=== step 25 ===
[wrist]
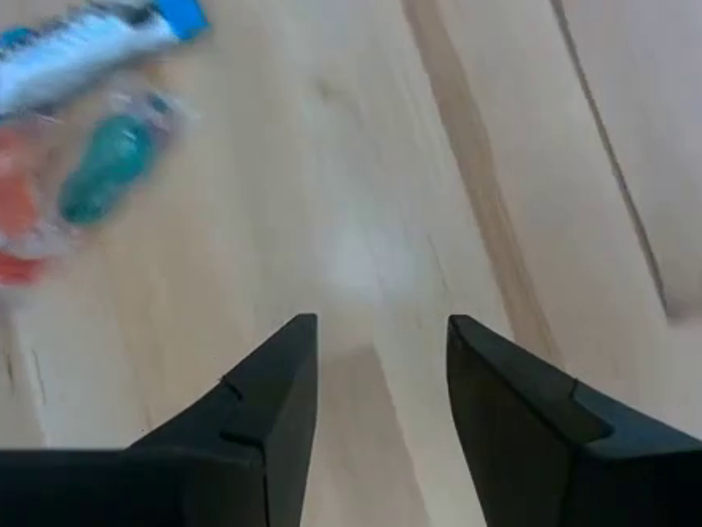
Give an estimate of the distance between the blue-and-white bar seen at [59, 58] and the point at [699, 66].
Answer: 0.207 meters
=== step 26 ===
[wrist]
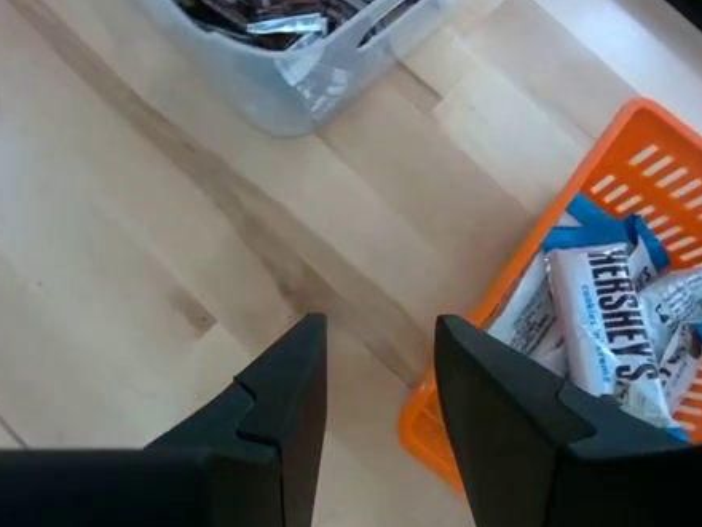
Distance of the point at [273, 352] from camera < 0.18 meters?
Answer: yes
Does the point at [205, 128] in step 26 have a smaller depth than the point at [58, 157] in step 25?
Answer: no
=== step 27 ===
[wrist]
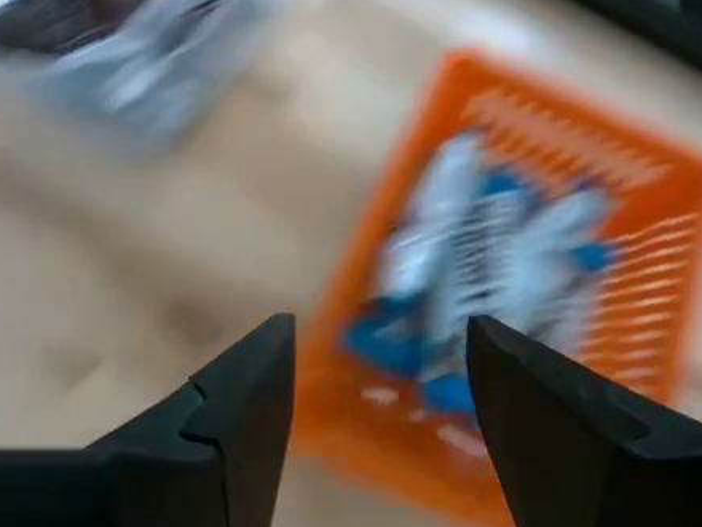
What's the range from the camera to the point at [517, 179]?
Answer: 0.207 meters
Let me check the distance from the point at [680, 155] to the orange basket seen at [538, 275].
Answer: 0.067 meters
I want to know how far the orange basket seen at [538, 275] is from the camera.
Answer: 0.198 meters
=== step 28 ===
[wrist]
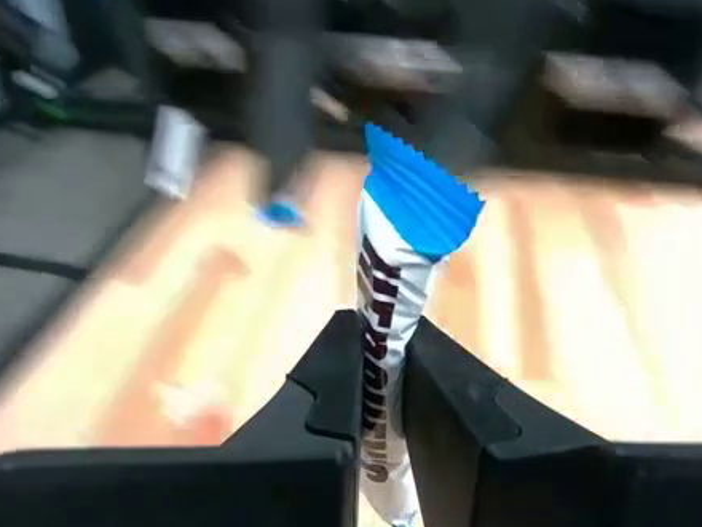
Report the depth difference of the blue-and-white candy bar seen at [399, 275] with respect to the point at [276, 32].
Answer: -0.058 meters
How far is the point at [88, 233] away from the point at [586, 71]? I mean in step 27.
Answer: 0.253 meters
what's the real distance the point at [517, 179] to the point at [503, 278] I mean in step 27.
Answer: 0.044 meters
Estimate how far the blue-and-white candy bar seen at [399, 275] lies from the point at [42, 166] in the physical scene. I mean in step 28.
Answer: 2.739 meters
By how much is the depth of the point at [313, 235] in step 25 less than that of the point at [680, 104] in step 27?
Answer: 0.090 meters
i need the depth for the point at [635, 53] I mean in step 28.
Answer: 0.149 meters
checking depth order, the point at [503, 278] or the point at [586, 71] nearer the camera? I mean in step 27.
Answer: the point at [503, 278]
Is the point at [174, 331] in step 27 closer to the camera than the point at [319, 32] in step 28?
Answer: no
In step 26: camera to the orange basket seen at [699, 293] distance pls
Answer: 0.201 meters
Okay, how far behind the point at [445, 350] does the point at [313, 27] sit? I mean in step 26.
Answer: 0.101 meters
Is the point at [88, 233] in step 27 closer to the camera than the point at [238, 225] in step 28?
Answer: yes
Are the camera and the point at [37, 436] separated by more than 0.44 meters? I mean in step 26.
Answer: no
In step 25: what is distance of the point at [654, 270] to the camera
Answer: 0.156 meters
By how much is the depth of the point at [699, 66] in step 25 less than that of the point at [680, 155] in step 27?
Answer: 0.036 meters
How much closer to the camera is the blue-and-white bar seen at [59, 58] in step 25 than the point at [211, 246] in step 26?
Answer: 0.045 meters
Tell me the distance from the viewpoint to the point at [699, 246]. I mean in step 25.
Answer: 0.153 meters
